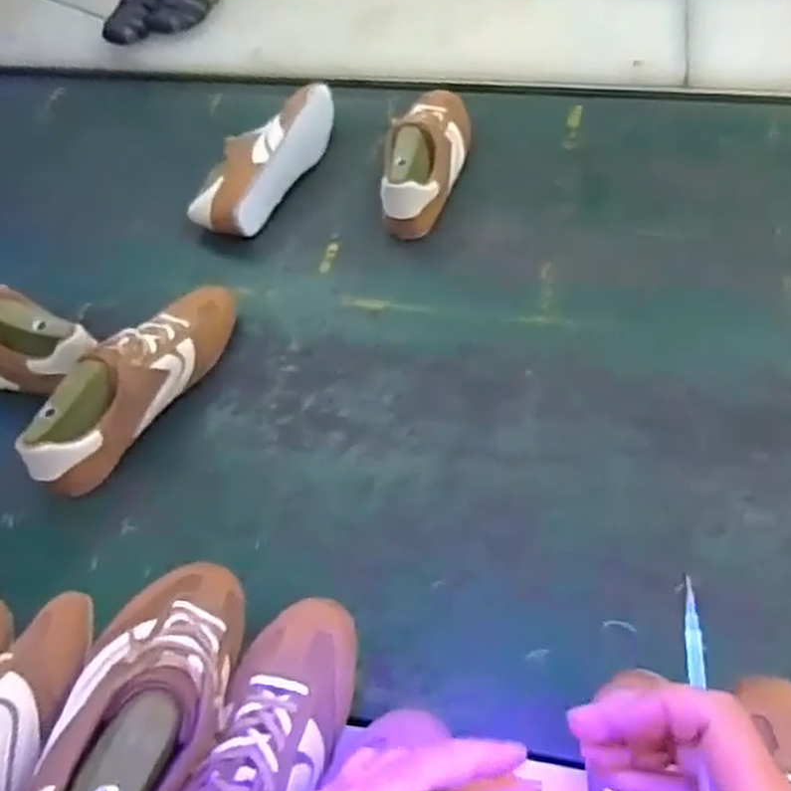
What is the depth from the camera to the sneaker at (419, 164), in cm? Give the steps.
Opposite edges: (441, 90), (404, 240)
Real span across the line of sight ≈ 19.4 cm
Span in pixels = √((441 − 404)² + (240 − 90)²) = 154 px
Focal length ≈ 800 px
Distance from the camera = focal length × real span ÷ span in pixels = 800 × 19.4 ÷ 154 = 100.8 cm
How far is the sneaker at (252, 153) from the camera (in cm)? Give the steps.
Opposite edges: (325, 84), (204, 229)
Real span across the line of sight ≈ 24.0 cm
Span in pixels = √((325 − 204)² + (229 − 84)²) = 189 px
Distance from the camera = focal length × real span ÷ span in pixels = 800 × 24.0 ÷ 189 = 101.6 cm
